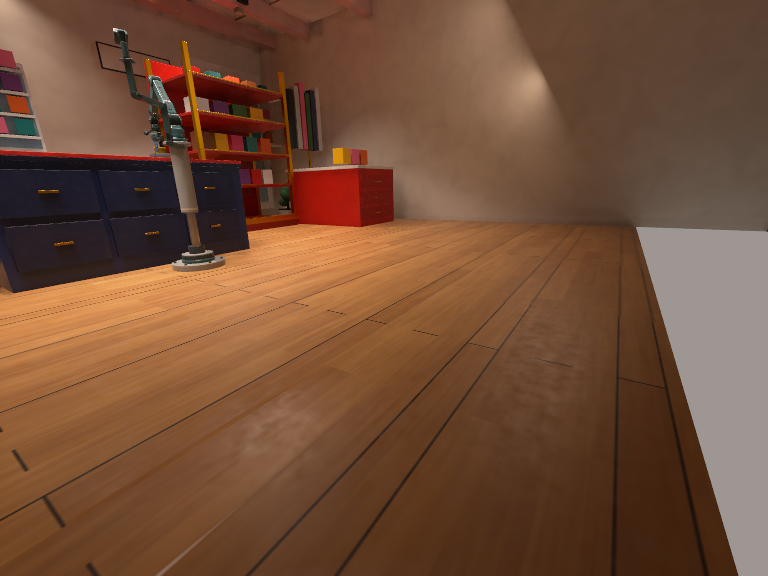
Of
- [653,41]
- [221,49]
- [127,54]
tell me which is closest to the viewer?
[127,54]

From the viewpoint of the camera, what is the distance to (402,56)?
5.388 meters

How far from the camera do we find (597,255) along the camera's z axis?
9.035 ft

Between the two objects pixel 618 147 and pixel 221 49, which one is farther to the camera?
pixel 221 49

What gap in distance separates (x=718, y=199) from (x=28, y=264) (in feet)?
20.542

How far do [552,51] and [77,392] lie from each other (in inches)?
219.25

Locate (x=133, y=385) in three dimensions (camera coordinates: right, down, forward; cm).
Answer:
(-79.0, 30.8, 108.3)

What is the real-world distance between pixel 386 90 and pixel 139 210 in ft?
14.724

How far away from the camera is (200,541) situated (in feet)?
1.959

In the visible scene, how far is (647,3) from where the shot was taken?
3.757 meters

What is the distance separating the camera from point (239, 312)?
1.697 meters

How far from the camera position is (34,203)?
7.000 ft

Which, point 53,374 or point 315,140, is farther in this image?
point 315,140

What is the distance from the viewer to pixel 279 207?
7813 millimetres

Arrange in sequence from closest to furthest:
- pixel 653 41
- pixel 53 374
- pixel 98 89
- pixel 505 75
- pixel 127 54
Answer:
pixel 53 374 < pixel 127 54 < pixel 653 41 < pixel 505 75 < pixel 98 89

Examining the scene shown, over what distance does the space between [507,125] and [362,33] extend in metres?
2.954

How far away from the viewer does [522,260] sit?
8.691 ft

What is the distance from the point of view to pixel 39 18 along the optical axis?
14.446ft

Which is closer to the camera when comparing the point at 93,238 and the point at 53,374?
the point at 53,374

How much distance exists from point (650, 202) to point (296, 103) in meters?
5.567

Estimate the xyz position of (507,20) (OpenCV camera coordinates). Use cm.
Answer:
(162.2, -351.2, 450.5)

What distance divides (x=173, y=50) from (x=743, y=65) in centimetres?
768.4

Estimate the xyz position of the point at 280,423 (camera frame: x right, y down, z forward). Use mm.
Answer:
(-269, 352, 890)
